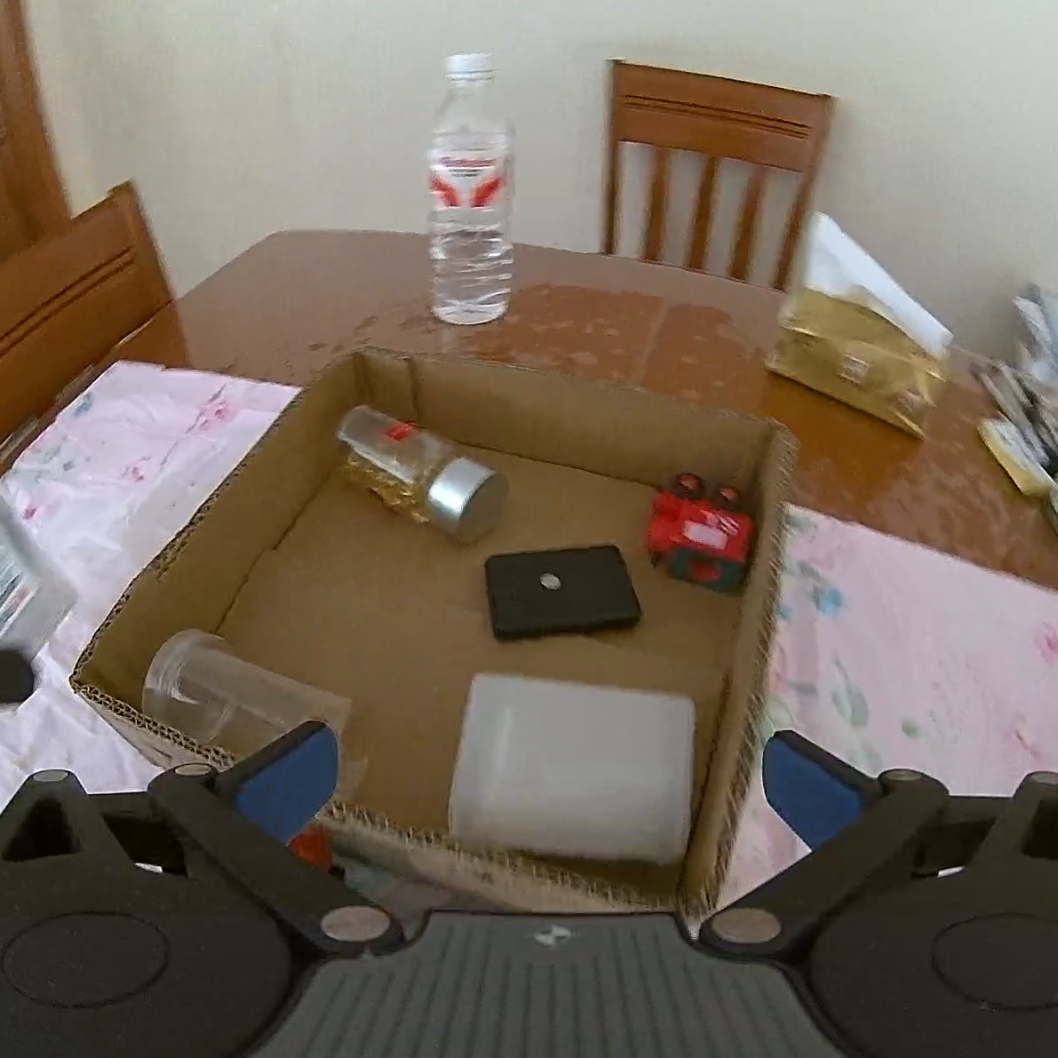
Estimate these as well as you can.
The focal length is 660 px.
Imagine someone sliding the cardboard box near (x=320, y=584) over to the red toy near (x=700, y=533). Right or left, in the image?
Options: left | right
right
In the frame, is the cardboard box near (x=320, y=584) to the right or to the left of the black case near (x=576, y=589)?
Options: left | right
left
